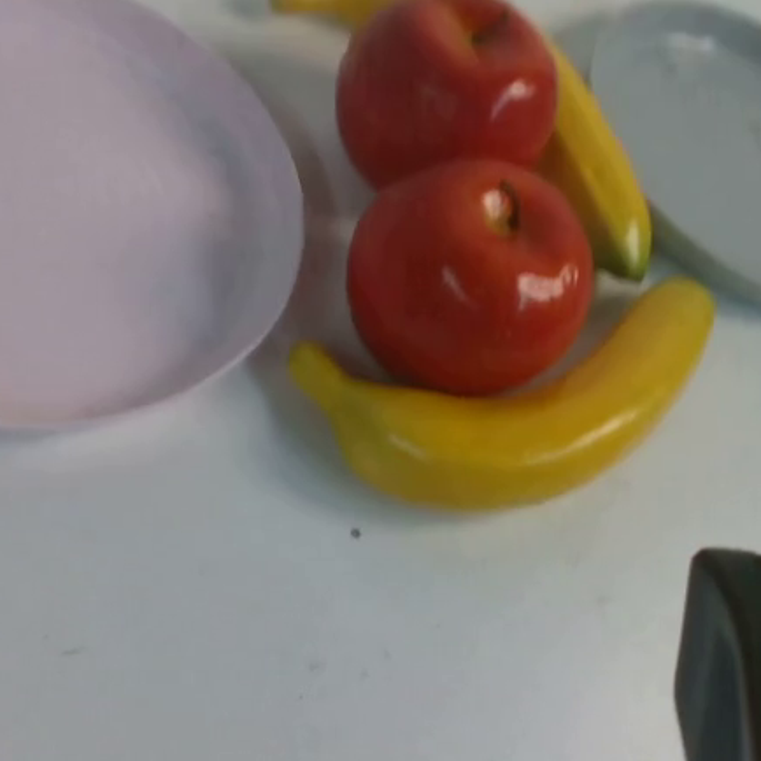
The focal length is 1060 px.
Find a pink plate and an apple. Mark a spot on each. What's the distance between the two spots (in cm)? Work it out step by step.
Pink plate: pixel (58, 204), depth ≈ 35.3 cm
Apple: pixel (444, 74), depth ≈ 36.1 cm
Difference across the image ≈ 13.6 cm
Depth difference = 36.1 − 35.3 = 0.8 cm
Total distance = √(difference across the image² + depth difference²) = √(13.6² + 0.8²) = 13.6 cm
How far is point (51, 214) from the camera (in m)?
0.350
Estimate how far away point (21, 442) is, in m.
0.312
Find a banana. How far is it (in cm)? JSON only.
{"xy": [433, 449], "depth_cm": 32.4}
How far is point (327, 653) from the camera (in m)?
0.317
